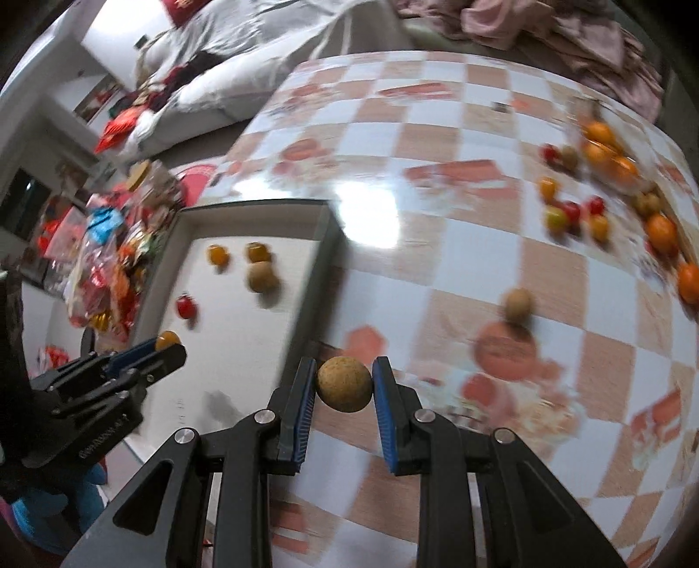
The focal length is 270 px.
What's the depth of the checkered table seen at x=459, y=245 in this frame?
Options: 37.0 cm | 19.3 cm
19.3 cm

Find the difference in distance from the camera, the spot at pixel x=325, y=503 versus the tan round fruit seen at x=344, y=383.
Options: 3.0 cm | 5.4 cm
5.4 cm

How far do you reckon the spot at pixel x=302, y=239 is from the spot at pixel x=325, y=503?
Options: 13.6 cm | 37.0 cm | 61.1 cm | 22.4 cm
22.4 cm

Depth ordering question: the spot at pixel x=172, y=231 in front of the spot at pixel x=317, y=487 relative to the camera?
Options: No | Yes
No

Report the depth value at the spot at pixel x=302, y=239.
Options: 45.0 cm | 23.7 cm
23.7 cm

